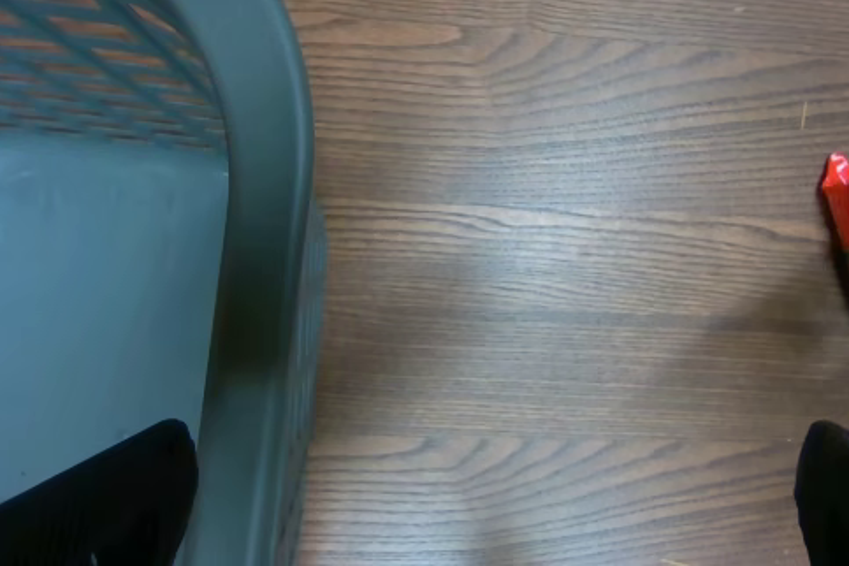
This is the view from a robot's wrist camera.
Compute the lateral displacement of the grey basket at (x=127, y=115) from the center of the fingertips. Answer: It's 18.2 centimetres to the left.
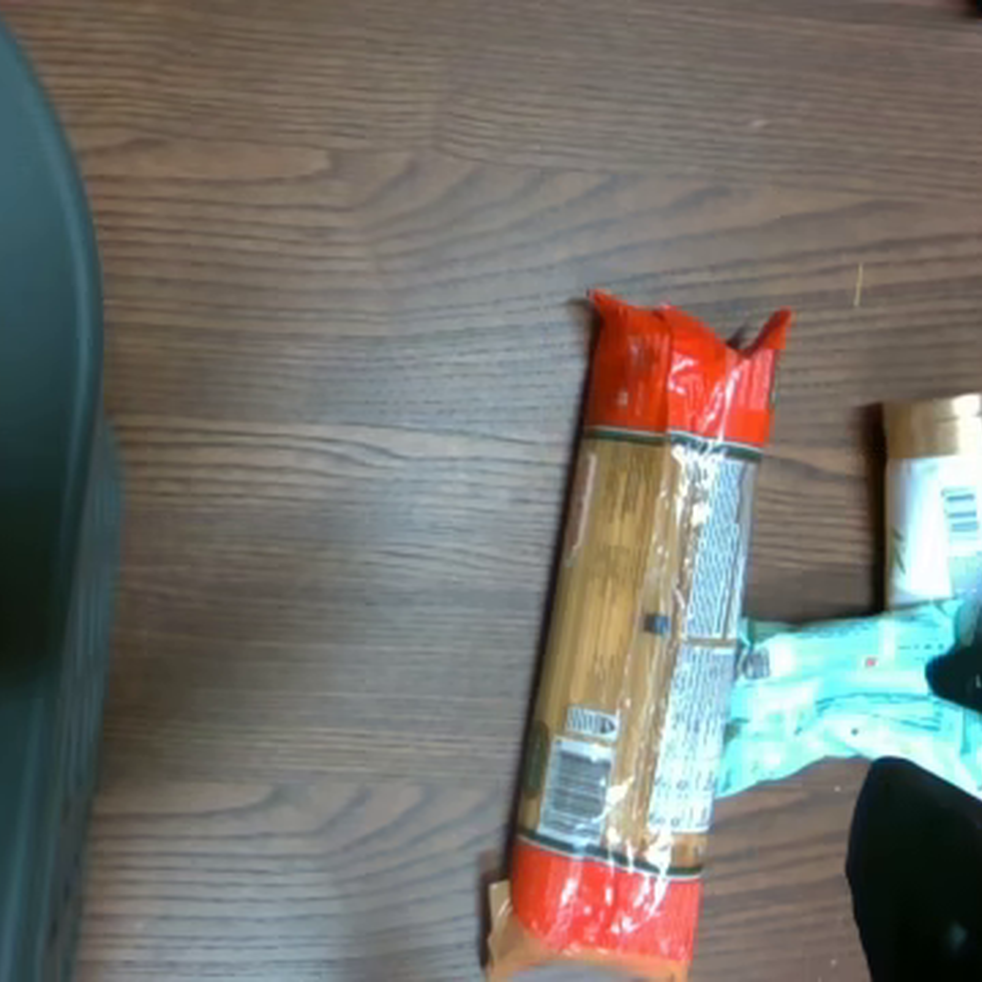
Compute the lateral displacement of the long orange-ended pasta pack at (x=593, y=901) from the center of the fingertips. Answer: It's 9.7 centimetres to the right.
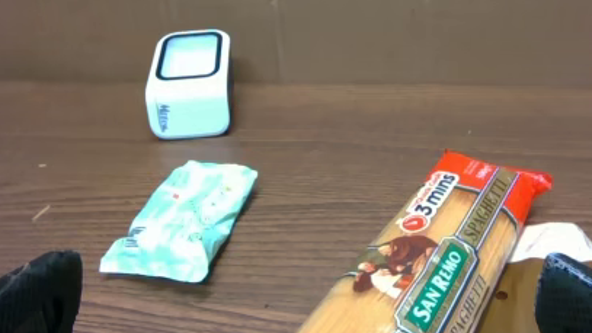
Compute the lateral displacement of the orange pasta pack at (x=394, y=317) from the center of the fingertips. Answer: It's 4.9 centimetres to the right.
